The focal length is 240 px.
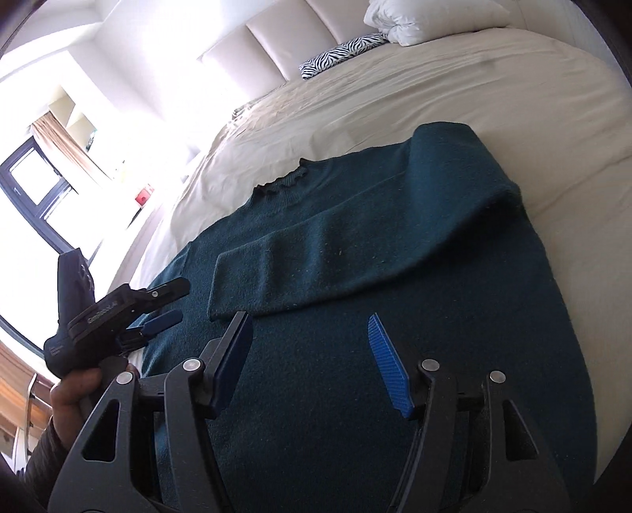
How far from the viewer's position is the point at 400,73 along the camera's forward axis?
47.2 cm

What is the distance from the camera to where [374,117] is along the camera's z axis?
36.8 cm

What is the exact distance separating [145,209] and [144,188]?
40.9 cm

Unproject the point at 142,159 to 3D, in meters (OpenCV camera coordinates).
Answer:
(-1.454, -0.824, 1.627)

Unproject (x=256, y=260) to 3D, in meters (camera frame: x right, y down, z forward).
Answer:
(-0.055, 0.005, 0.242)

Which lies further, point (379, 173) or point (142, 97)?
point (142, 97)

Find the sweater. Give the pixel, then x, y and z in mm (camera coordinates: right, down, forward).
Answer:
[355, 375], at (28, 76, 140)

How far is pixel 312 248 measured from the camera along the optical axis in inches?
8.78

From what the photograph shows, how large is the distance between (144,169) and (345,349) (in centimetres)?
229.6

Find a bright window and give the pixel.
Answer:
(31, 190)

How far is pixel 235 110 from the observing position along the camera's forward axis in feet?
4.969

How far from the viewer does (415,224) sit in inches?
7.27

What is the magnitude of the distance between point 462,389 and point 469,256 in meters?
0.119

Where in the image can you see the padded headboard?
(276, 36)

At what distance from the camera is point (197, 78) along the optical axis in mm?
1433

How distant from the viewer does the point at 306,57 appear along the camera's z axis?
127.8 cm

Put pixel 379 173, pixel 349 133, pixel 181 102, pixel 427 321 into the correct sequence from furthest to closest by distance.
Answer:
pixel 181 102 → pixel 349 133 → pixel 379 173 → pixel 427 321

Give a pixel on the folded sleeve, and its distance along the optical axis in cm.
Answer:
(335, 256), 20.7 cm

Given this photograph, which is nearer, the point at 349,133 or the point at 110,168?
the point at 349,133

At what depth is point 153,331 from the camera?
174mm

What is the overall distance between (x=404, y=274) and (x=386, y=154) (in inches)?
6.73
